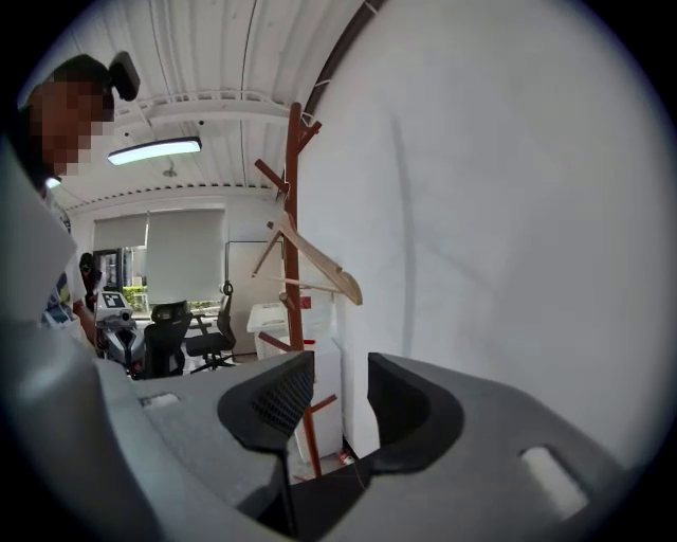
For this image, determine the depth of the spot at <441, 360>.
About 0.30 m.
Estimate how far from the lens the spot at <343, 168> is.
About 0.69 m.
distance from camera to the spot at <305, 201>?
About 1.34 m.
Who is nearer to the camera, the spot at <272, 273> or the spot at <211, 365>?
The spot at <211, 365>.
